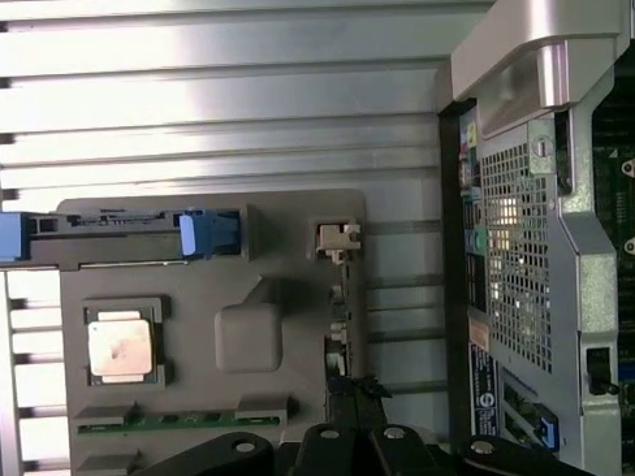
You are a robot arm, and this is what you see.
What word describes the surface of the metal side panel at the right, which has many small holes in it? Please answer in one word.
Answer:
Perforated
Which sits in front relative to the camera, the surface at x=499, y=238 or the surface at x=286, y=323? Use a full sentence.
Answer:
Measured from the camera, the closer of the surface at x=499, y=238 and the surface at x=286, y=323 is the surface at x=499, y=238.
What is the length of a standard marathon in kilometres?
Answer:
A standard marathon is 42.195 kilometres long.
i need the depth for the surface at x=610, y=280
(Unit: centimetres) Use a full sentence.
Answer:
In camera coordinates, the surface at x=610, y=280 has a depth of 20.6 centimeters.
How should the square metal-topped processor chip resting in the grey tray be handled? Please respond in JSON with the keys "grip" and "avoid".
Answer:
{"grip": "Hold it gently by its outer edges", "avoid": "Touching the contacts on its underside or pressing hard on it"}
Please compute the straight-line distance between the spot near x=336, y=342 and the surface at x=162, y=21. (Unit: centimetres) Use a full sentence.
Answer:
From the spot near x=336, y=342 to the surface at x=162, y=21 it is 25.7 centimeters.
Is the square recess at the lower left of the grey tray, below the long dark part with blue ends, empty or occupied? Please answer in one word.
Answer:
Occupied
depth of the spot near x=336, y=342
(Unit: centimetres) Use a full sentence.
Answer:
The spot near x=336, y=342 is at a depth of 30.8 centimeters.
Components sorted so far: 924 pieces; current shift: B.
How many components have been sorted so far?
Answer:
So far, 924 components have been sorted.
